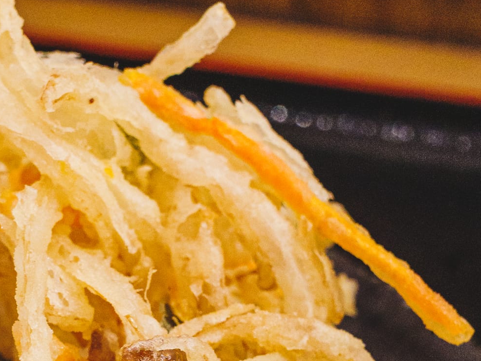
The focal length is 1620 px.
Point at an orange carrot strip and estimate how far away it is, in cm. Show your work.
Location: (306, 205)
Edges: (125, 70), (472, 334)
Size in pixels = sqrt((472 - 125)^2 + (334 - 70)^2) = 436 px
Real size ≈ 6.1 cm
Distance = focal length * real size / size in pixels = 1620 * 6.1 / 436 = 22.7 cm
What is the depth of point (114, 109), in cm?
22.6
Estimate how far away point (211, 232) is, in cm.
22.6
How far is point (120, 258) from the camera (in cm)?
22.4
